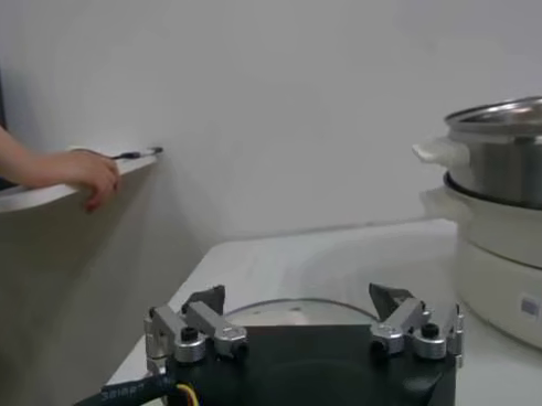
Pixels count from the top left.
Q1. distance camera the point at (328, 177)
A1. Close to 28.2 in.

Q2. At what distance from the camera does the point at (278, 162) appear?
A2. It's about 28.4 in away.

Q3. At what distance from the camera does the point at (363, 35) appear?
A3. I'd say 25.0 in.

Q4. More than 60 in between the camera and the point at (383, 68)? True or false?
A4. False.

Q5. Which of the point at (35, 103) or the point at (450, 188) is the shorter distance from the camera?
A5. The point at (450, 188) is the nearer one.

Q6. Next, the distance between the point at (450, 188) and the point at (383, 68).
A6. ~13.3 in

